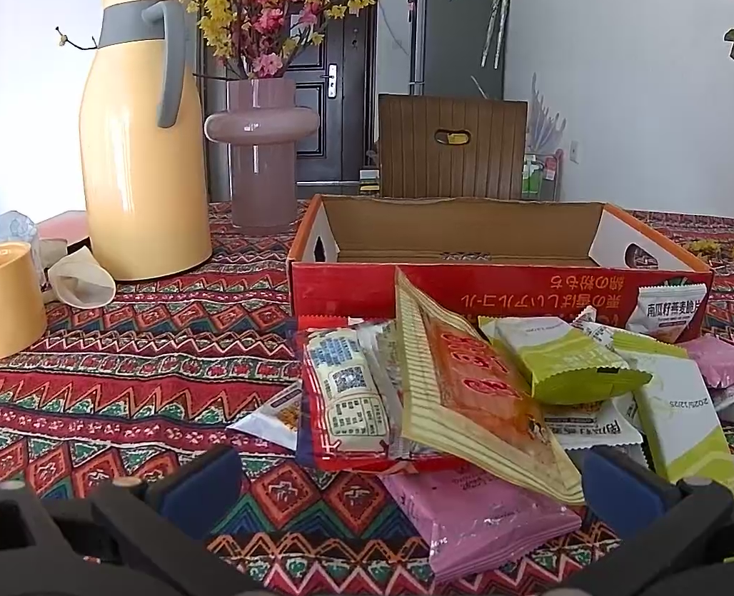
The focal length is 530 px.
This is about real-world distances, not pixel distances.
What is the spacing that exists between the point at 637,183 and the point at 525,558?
1.599 meters

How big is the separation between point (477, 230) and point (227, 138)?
0.322 metres

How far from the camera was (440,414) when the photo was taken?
0.186 metres

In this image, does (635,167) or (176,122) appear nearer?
(176,122)

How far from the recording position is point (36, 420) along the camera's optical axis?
29.5cm

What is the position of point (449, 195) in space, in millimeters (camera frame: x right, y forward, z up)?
(215, 1382, 273)

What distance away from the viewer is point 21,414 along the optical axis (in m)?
0.298

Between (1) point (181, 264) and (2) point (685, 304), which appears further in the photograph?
(1) point (181, 264)

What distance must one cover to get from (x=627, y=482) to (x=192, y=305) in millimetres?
417

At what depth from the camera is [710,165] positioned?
43.73 inches

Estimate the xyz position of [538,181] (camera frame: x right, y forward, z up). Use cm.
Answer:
(70.9, 212.1, 49.4)

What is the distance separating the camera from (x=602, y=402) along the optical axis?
0.239 metres

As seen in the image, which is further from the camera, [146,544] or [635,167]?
[635,167]

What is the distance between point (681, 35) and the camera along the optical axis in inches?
45.84

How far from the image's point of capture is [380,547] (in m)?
0.216

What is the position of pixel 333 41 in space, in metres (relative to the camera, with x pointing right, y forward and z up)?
(-0.352, 4.568, 2.385)

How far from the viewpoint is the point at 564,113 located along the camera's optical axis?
82.59 inches

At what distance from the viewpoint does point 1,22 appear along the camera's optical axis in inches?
84.25

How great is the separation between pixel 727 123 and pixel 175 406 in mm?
1305

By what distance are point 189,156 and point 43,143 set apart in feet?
8.480

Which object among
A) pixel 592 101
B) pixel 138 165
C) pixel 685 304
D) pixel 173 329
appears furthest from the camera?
pixel 592 101

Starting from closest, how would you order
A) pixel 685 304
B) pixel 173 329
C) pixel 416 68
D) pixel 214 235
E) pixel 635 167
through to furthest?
pixel 685 304, pixel 173 329, pixel 214 235, pixel 635 167, pixel 416 68

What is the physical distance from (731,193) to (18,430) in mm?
1360
